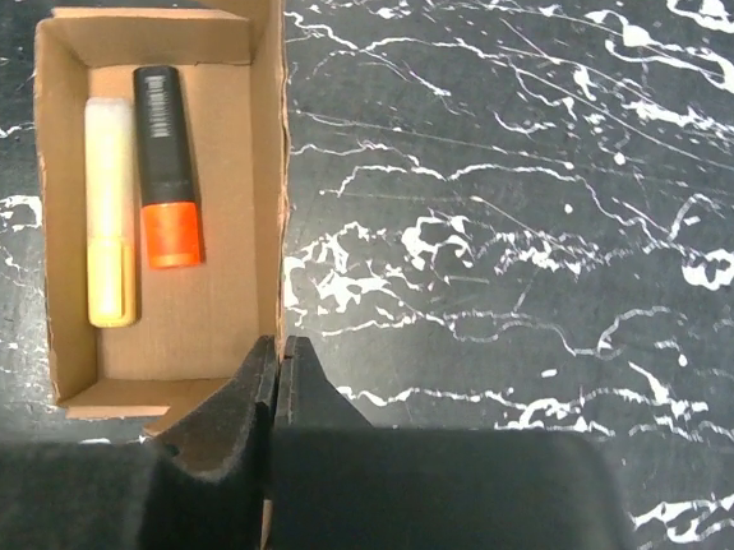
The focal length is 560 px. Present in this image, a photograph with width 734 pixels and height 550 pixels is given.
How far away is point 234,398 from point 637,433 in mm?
344

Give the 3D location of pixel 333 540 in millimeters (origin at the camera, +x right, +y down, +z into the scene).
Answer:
(-2, 14, 30)

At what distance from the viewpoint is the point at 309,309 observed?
0.31m

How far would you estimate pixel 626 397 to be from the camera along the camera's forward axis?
36.5 centimetres

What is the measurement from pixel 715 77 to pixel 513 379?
0.24 meters

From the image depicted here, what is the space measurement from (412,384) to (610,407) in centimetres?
13.2

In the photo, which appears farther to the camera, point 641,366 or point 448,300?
point 641,366

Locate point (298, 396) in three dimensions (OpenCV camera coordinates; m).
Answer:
(-0.012, 0.021, 0.096)

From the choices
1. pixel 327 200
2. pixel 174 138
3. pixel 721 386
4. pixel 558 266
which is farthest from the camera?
pixel 721 386

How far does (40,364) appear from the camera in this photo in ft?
0.90

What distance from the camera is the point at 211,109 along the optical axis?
0.29 m

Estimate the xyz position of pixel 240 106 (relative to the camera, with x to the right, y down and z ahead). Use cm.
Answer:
(-6.9, -9.2, 29.7)

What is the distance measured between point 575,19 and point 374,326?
0.23 metres

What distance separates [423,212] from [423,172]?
0.02 m

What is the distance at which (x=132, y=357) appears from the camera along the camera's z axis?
282mm

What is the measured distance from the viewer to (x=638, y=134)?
0.37 m

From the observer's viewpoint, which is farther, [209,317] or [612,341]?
[612,341]

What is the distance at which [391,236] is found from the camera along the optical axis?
12.86 inches

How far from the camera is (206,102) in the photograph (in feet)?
0.96

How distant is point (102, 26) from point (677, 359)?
385 millimetres

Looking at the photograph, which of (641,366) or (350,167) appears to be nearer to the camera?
(350,167)

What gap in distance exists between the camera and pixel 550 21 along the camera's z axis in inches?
14.05

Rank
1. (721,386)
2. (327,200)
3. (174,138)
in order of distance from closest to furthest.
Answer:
(174,138)
(327,200)
(721,386)
